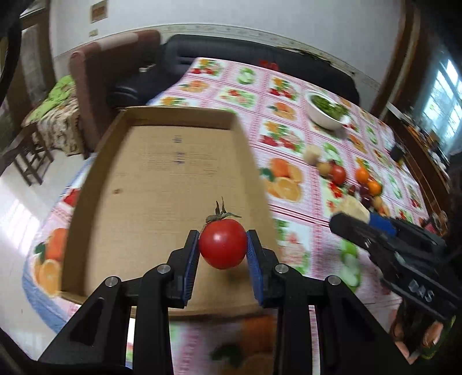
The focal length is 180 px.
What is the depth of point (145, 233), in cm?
17.4
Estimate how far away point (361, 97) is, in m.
1.164
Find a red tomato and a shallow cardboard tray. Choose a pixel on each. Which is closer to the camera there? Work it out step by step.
Red tomato: pixel (222, 244), depth ≈ 10.4 cm
Shallow cardboard tray: pixel (162, 173), depth ≈ 22.8 cm
Comparison: 10.4 < 22.8
Answer: red tomato
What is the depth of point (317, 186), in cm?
26.7
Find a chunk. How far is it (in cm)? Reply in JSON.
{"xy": [354, 206], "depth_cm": 12.2}
